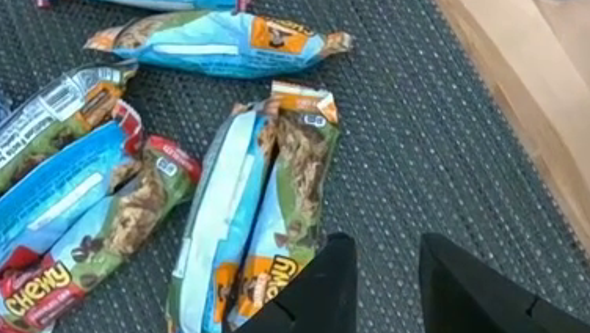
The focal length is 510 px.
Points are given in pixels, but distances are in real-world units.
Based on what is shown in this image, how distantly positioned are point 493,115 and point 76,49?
24.1 centimetres

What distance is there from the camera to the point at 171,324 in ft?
0.839

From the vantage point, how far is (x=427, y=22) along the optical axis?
0.938 ft

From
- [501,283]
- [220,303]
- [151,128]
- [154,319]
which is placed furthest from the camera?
[151,128]

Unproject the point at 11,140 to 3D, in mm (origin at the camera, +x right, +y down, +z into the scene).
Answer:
(-143, -13, 274)

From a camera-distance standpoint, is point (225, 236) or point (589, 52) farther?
point (589, 52)

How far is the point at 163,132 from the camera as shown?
0.292m

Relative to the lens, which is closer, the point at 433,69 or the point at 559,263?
the point at 559,263

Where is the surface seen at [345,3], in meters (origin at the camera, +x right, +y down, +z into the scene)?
(0.030, -0.094, 0.295)

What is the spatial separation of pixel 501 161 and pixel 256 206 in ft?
0.433

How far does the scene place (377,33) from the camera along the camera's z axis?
0.946ft

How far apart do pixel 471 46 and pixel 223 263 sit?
179 mm

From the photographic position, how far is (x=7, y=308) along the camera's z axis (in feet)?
0.842

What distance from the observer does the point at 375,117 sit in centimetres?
27.8

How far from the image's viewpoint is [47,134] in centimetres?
28.0

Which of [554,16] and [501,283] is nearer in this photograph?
[501,283]

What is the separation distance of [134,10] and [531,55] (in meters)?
0.231

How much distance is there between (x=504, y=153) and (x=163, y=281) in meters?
0.193

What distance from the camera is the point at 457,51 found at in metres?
0.280

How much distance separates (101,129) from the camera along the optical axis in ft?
0.912

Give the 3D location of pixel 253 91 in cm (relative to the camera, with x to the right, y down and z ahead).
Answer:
(-2.2, -4.2, 29.0)

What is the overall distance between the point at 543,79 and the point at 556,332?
0.245m

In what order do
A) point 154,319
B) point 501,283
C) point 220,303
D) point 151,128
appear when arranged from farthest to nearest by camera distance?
point 151,128 → point 154,319 → point 220,303 → point 501,283
